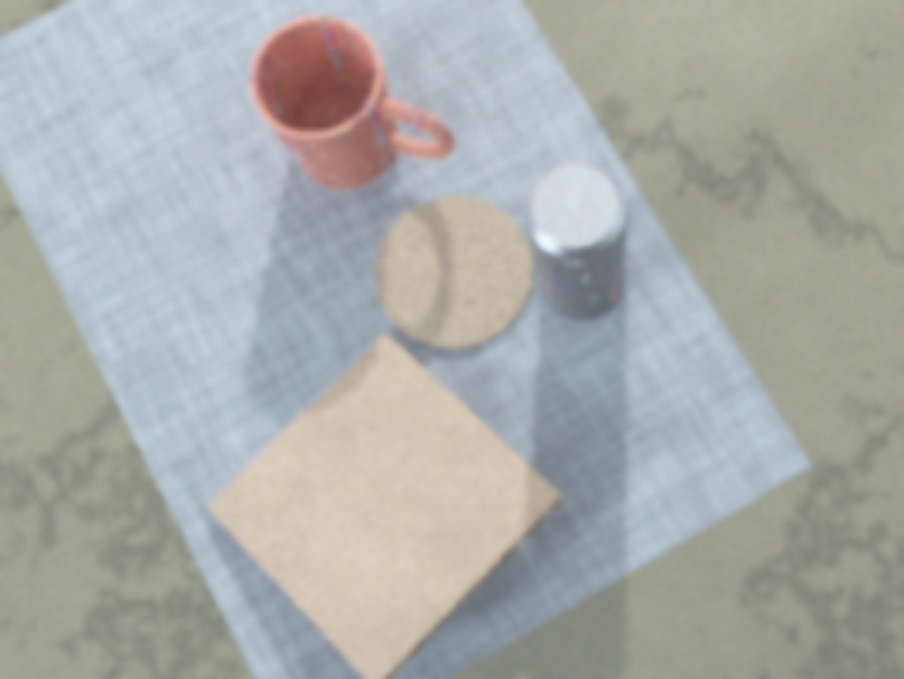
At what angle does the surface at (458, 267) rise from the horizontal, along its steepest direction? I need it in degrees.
0

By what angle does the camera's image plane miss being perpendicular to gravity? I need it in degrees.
16

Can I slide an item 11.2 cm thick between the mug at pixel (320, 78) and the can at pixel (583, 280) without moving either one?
no

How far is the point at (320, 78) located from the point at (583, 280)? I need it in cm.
23.0

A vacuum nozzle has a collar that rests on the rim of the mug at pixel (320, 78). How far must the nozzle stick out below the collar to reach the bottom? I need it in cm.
8.6

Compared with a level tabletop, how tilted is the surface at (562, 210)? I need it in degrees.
0

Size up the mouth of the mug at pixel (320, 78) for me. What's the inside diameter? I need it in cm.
6.9

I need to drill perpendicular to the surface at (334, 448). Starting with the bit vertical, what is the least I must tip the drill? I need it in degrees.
13

